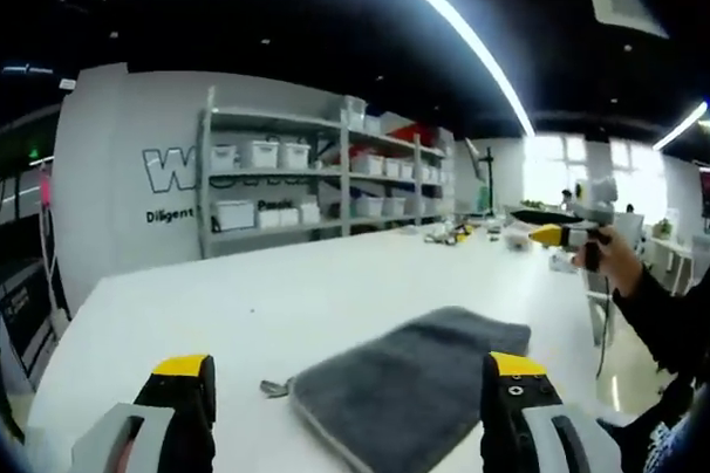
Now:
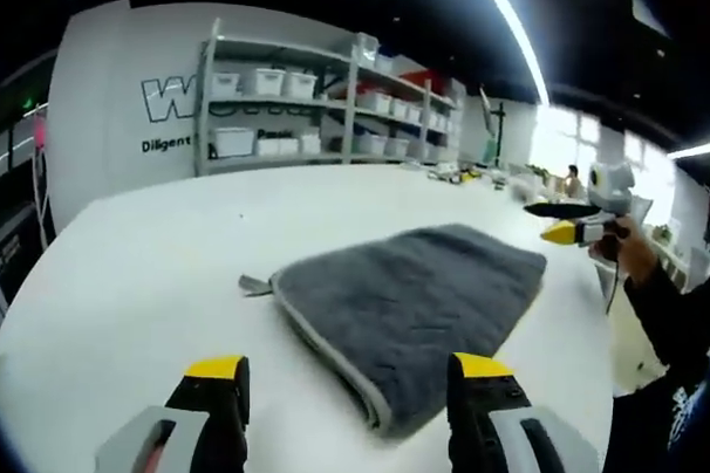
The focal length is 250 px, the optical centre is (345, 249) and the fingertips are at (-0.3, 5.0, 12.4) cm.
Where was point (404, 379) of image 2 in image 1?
[393, 463]
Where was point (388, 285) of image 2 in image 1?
[382, 384]
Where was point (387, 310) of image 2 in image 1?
[381, 407]
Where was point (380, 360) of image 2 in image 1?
[375, 449]
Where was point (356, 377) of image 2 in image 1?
[357, 463]
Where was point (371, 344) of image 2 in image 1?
[369, 437]
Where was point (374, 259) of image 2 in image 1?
[371, 362]
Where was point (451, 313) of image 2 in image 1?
[435, 404]
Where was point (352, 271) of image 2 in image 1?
[353, 375]
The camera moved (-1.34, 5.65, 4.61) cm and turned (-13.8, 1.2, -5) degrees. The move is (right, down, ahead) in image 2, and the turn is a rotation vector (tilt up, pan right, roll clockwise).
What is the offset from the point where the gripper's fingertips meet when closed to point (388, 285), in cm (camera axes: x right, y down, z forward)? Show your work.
In image 1: (382, 384)
Lens distortion: too large to triangulate
Depth ≈ 21.7 cm
Right of the camera = (x - centre x) · depth / focal length = (388 - 345) · 21.7 / 250 = 3.7 cm
Down from the camera = (y - centre y) · depth / focal length = (285 - 249) · 21.7 / 250 = 3.1 cm
From the fingertips = (right, down, depth) - fingertips = (3.7, 3.1, 21.7) - (-0.3, 5.0, 12.4) = (4.0, -1.9, 9.3) cm
Between the fingers? no
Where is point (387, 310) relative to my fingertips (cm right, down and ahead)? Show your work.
In image 1: (381, 407)
Lens distortion: too large to triangulate
Depth ≈ 18.8 cm
Right of the camera ≈ 3.2 cm
Down from the camera ≈ 4.8 cm
From the fingertips = (right, down, depth) - fingertips = (3.2, 4.8, 18.8) - (-0.3, 5.0, 12.4) = (3.5, -0.2, 6.4) cm
Between the fingers? no
